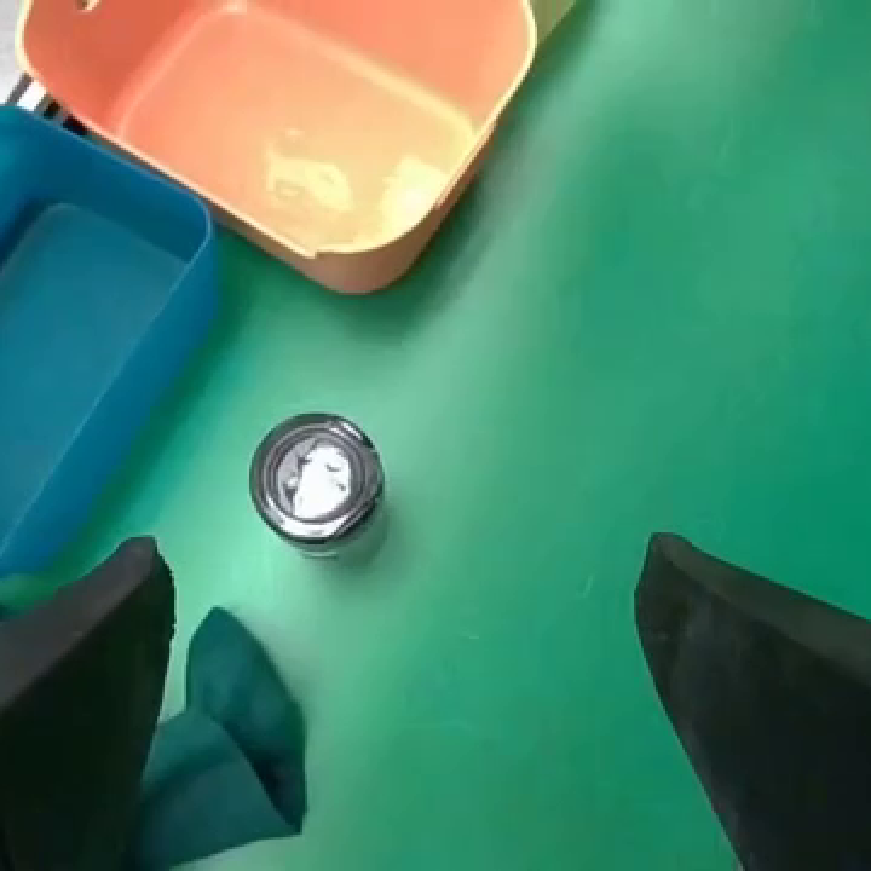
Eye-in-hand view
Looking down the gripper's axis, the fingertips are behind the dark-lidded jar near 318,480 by 0.143m.
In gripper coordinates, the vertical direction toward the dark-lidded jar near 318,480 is down.
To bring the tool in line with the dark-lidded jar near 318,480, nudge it left.
